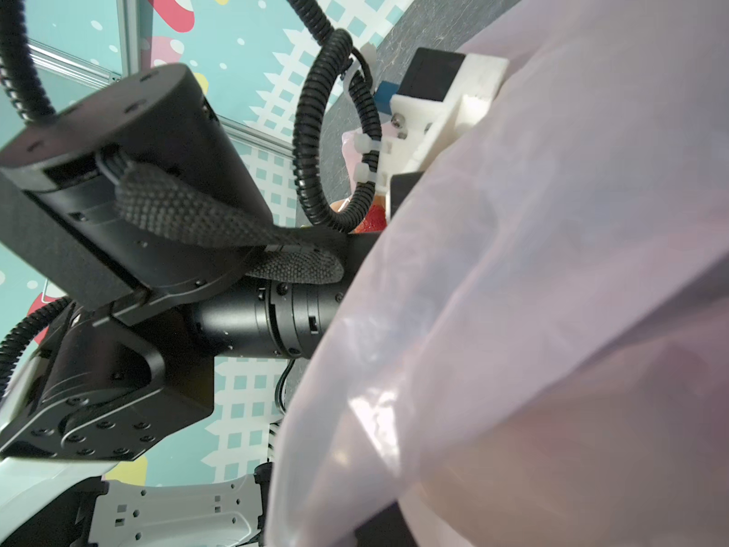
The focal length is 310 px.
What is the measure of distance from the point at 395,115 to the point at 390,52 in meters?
0.50

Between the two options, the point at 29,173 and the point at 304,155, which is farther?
the point at 304,155

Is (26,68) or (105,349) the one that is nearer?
(26,68)

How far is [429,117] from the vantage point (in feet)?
0.47

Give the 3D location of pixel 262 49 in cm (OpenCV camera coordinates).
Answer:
(-21.9, -44.8, 63.0)

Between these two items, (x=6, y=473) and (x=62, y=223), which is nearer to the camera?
(x=62, y=223)

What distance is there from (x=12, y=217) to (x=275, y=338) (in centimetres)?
8.8

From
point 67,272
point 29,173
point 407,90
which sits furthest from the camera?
point 407,90

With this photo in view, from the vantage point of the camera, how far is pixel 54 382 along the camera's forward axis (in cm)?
11.6

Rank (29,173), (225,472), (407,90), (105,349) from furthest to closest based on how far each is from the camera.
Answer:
(225,472)
(407,90)
(105,349)
(29,173)

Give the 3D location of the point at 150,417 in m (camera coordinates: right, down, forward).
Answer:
(-0.091, 0.057, 0.130)

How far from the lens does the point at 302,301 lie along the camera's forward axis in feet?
0.42

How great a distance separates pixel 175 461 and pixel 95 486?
0.44 metres

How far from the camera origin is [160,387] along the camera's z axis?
0.394 feet

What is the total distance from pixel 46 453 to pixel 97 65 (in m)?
0.87

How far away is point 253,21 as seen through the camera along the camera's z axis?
57.7 centimetres

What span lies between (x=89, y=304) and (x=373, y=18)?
668 mm

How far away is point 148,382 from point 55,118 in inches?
3.67

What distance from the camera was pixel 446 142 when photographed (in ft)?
0.47

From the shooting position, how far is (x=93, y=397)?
0.12 m

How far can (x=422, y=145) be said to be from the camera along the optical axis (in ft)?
0.46

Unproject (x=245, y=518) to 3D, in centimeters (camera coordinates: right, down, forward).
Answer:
(-13.9, 26.7, 36.3)

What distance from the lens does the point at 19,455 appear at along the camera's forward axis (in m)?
0.13
